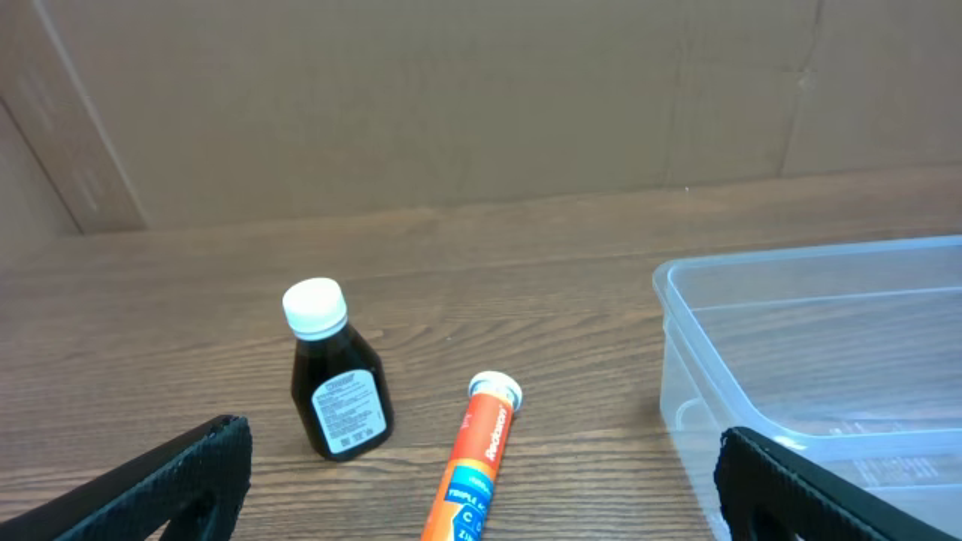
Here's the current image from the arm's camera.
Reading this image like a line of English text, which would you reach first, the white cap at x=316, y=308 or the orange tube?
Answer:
the white cap
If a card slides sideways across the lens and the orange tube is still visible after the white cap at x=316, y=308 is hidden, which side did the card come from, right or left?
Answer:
left
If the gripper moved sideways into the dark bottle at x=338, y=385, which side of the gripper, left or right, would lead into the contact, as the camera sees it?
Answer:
left
